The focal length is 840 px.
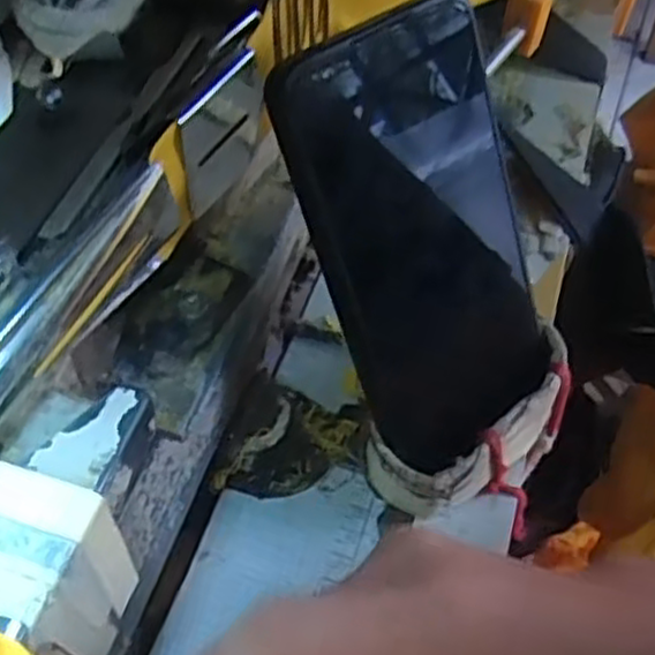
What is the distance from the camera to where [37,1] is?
11.1 centimetres

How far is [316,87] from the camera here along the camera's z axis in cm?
24.7

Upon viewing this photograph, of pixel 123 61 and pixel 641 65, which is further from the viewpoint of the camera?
pixel 641 65

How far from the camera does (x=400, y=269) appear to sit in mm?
277

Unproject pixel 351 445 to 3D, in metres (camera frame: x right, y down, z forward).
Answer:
(0.009, 0.047, 0.336)

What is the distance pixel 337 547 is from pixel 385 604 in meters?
0.099

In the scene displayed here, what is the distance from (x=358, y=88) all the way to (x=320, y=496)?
0.510 ft

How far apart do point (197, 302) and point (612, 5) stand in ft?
1.361

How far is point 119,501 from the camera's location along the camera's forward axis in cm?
22.2

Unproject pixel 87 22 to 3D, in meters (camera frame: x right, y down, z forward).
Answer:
(-0.033, -0.042, 0.114)

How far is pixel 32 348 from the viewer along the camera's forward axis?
216 mm

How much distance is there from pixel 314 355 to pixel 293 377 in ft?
0.048

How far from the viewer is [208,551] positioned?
0.312 metres

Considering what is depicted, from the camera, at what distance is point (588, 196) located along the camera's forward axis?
16.76 inches

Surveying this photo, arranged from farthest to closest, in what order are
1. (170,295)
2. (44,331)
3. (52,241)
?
(170,295)
(52,241)
(44,331)

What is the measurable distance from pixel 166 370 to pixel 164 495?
0.043 metres

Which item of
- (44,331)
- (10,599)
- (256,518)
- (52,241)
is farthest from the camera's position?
(256,518)

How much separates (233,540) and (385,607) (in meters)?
0.111

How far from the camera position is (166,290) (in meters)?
0.289

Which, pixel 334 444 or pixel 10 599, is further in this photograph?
pixel 334 444

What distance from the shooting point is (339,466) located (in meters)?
0.331

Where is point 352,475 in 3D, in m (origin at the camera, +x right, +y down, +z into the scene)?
(0.010, 0.057, 0.329)

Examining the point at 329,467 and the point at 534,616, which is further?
the point at 329,467
